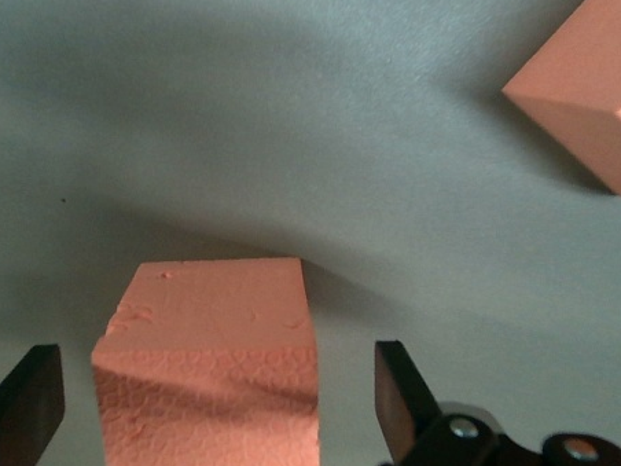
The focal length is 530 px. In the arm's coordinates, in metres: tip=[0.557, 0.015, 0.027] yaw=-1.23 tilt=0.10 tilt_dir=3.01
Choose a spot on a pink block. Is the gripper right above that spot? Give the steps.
Pink block: at (206, 363)
Spot straight below the gripper: (219, 349)
Gap right in the picture ≈ -0.001 m
Gap up in the picture ≈ 0.013 m (measured parallel to the ground, though from here the point appears below the landing spot)
Picture right, in the arm's axes = (cos(yaw), sin(yaw)) = (cos(-1.23), sin(-1.23)) = (0.334, -0.942)
Picture up, in the arm's axes = (-sin(yaw), cos(yaw)) = (0.942, 0.334)
Move = gap right · picture right + gap up · picture up = -0.001 · (0.334, -0.942) + 0.013 · (0.942, 0.334) = (0.012, 0.005) m
New position = tip + move = (0.557, 0.015) + (0.012, 0.005) = (0.569, 0.020) m
Length of the move = √(0.012² + 0.005²) = 0.013 m
Lined up (within 0.02 m)? 0.013 < 0.02, so yes
